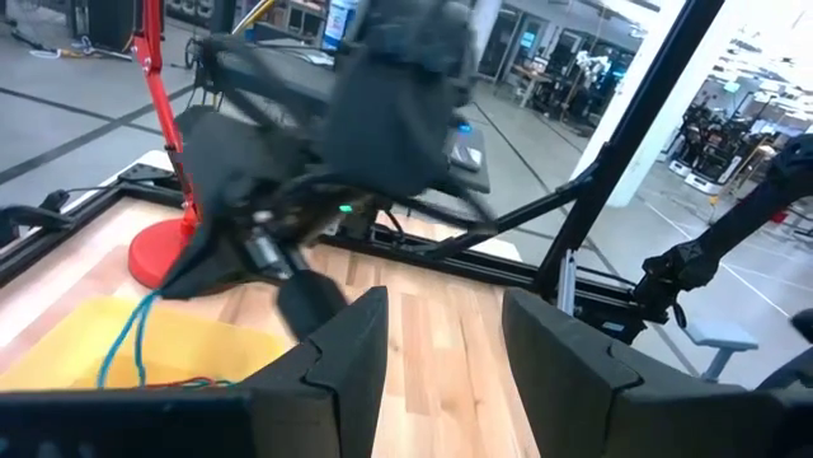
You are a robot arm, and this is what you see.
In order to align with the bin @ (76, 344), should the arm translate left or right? left
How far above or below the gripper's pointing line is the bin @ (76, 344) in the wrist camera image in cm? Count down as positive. 17.2
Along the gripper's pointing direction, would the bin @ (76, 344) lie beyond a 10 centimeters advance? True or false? true
